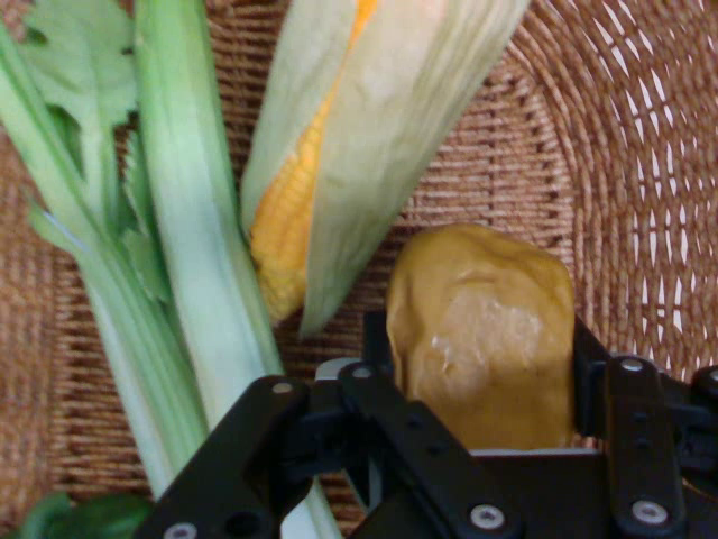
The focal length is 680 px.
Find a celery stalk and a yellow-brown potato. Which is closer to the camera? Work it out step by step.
Celery stalk: pixel (192, 225), depth: about 19.1 cm
Yellow-brown potato: pixel (484, 337), depth: about 16.1 cm
Compare the depths: 16.1 < 19.1
Answer: yellow-brown potato
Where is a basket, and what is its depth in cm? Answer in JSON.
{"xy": [629, 135], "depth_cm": 21.3}
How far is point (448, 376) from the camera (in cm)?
15.9
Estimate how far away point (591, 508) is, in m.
0.10
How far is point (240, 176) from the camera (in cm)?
23.2
